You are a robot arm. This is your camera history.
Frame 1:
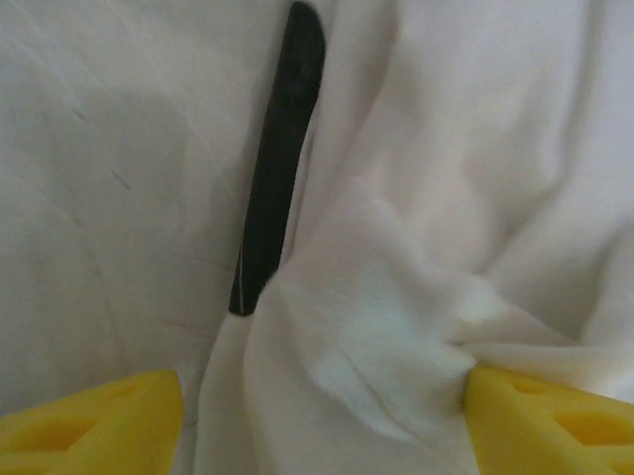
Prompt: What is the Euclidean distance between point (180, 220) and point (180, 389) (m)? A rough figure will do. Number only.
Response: 0.04

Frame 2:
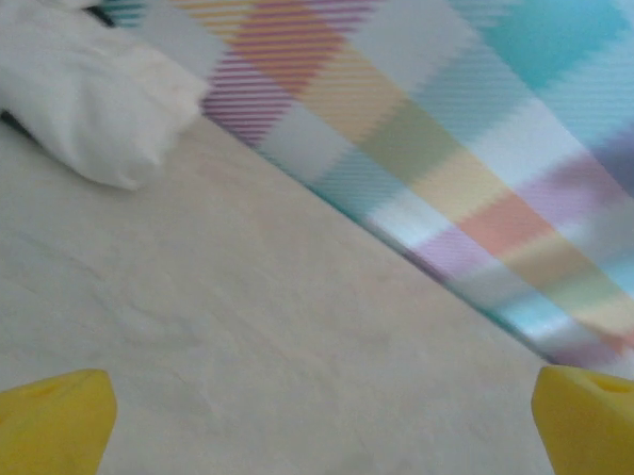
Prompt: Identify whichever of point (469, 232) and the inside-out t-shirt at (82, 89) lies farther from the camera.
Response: point (469, 232)

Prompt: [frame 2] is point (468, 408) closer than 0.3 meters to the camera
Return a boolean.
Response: False

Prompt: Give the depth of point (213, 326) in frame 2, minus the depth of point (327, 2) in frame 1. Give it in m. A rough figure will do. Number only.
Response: 0.27

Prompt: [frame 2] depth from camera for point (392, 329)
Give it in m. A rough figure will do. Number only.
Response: 0.51

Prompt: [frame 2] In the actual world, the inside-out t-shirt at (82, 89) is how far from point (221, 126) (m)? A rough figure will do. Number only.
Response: 0.18

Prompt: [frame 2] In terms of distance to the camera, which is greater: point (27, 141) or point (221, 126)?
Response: point (221, 126)

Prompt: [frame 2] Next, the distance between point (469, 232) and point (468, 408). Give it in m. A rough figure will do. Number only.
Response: 0.23

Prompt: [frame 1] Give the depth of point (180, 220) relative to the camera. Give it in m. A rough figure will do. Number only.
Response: 0.10

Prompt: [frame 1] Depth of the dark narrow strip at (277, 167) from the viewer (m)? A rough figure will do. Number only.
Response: 0.10

